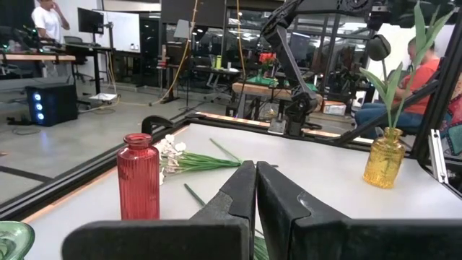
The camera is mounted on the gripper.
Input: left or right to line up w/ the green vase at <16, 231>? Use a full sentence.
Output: Measured against the claw, the green vase at <16, 231> lies left.
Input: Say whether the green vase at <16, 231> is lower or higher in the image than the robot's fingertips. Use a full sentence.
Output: The green vase at <16, 231> is lower in the image.
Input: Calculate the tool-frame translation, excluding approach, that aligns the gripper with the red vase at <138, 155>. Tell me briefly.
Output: Move 5.0 inches left and 2.7 inches down.
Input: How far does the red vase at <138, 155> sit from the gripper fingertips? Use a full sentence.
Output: The Euclidean distance from the gripper fingertips to the red vase at <138, 155> is 8.6 inches.
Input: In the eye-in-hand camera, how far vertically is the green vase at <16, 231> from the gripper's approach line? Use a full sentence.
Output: Relative to where the jaws point in the wrist view, the green vase at <16, 231> is 1.9 inches down.
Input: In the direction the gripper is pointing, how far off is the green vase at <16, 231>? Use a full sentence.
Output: The forward distance from the fingertips along the tool axis to the green vase at <16, 231> is 0.5 inches.
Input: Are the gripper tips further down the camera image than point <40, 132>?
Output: Yes.
